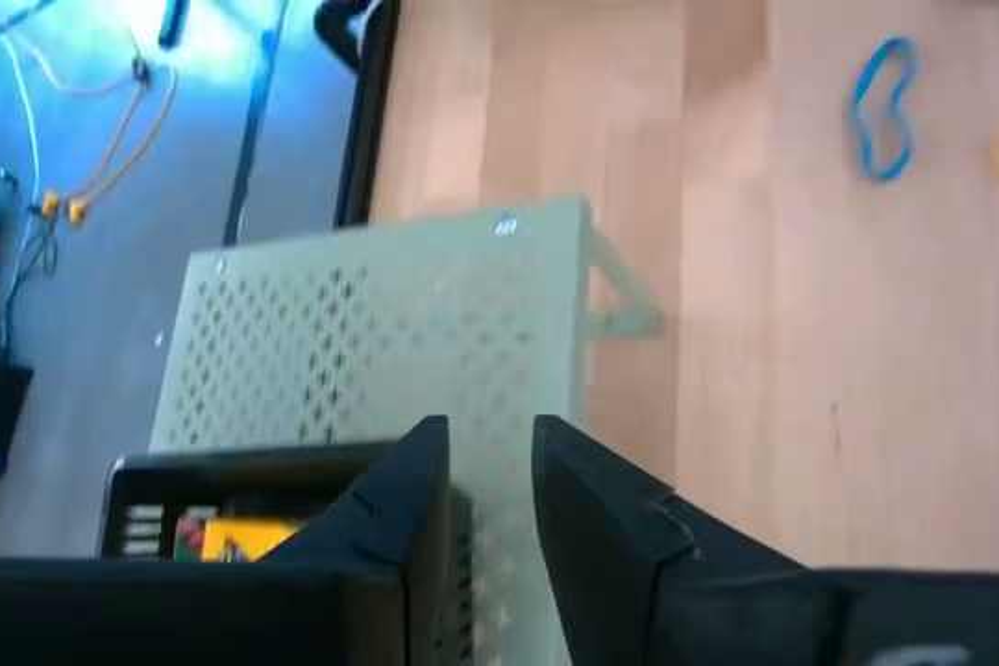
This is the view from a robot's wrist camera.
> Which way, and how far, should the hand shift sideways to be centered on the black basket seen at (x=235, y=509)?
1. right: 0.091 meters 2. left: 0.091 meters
2
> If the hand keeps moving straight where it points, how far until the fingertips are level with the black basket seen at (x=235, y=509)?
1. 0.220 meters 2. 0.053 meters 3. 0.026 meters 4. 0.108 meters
4
